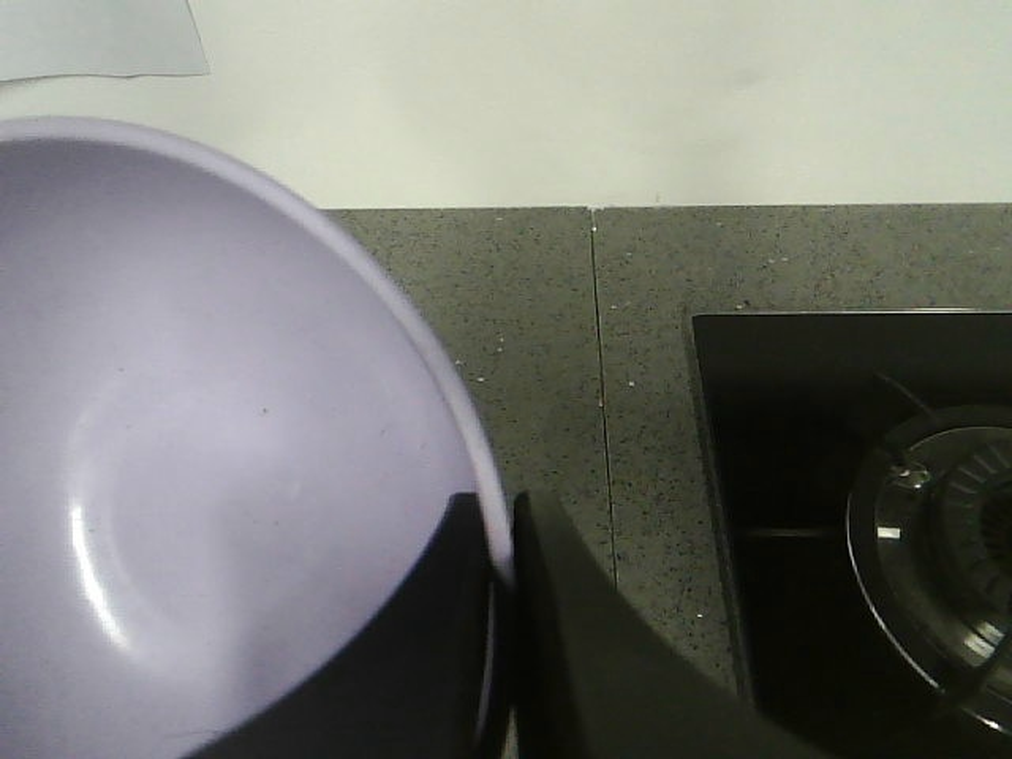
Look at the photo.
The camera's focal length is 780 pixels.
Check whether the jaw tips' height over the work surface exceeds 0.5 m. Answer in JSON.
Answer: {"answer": false}
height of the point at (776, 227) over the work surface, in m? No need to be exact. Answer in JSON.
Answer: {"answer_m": 0.00}
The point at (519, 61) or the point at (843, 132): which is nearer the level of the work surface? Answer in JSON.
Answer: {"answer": "point at (843, 132)"}
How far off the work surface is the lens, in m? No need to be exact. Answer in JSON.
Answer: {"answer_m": 0.40}
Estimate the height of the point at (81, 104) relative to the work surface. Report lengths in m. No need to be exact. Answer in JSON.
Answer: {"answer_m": 0.09}
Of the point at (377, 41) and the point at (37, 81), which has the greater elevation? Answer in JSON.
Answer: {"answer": "point at (377, 41)"}
